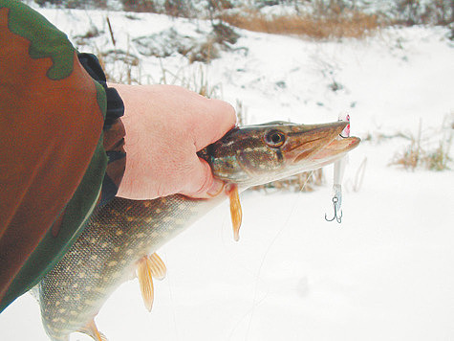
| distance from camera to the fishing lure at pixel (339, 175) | 35.2 centimetres |
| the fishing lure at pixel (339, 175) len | 8.8 centimetres |
